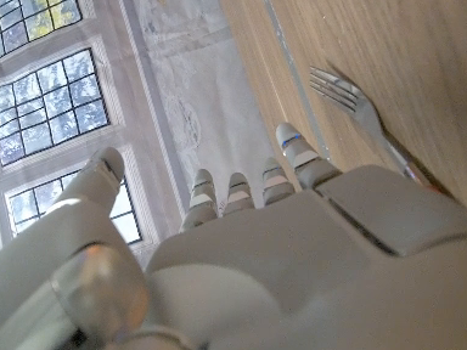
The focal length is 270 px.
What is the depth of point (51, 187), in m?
0.571
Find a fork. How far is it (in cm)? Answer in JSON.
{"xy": [331, 84], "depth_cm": 20.9}
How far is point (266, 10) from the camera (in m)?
0.305
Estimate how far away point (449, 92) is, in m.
0.116
